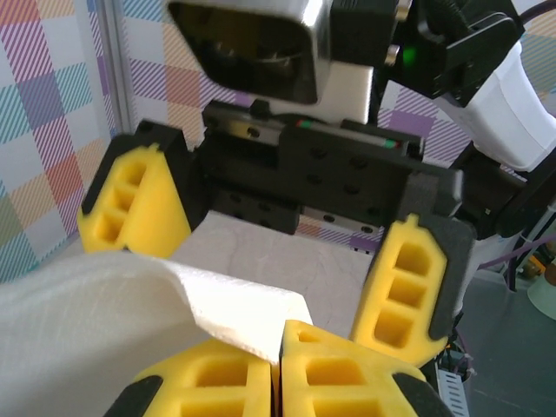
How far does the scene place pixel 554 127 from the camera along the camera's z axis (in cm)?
32.3

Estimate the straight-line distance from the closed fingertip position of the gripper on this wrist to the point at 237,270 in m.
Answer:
0.677

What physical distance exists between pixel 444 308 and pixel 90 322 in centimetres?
10.0

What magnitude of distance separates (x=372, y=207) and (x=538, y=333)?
0.824m

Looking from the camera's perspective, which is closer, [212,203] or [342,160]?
[342,160]

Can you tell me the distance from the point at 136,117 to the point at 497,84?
2.745 feet

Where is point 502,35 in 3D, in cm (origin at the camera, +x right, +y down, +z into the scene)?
(12.8, -9.7, 18.8)

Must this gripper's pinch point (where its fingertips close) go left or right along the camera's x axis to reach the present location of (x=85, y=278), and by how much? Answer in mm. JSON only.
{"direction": "left", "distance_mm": 43}

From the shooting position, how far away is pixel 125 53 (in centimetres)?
79.4

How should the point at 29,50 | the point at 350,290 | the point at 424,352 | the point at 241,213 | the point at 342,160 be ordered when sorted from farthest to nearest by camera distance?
the point at 350,290 → the point at 29,50 → the point at 241,213 → the point at 342,160 → the point at 424,352

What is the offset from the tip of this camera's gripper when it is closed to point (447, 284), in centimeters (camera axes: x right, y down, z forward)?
(5.4, -1.2, 1.3)

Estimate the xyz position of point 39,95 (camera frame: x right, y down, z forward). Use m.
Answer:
(-0.439, -0.214, 0.634)

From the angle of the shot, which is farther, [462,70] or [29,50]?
[29,50]

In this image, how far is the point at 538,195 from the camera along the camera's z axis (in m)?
0.349

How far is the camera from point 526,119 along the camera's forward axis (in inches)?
11.54

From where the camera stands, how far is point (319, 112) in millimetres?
144

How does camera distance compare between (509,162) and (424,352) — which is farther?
(509,162)

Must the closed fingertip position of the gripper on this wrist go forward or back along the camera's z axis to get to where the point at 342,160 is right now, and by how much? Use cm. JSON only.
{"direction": "forward", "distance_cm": 3.9}

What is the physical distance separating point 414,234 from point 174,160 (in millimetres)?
100

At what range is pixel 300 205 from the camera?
0.165 meters

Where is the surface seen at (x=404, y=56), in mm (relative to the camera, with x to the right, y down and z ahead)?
(76, -89, 196)

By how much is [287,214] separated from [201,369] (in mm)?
106

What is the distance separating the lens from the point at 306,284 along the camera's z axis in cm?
74.8

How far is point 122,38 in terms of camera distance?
772 millimetres

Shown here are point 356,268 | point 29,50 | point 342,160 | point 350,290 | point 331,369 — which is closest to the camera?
point 331,369

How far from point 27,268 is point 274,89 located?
79.1 cm

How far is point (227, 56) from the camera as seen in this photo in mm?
107
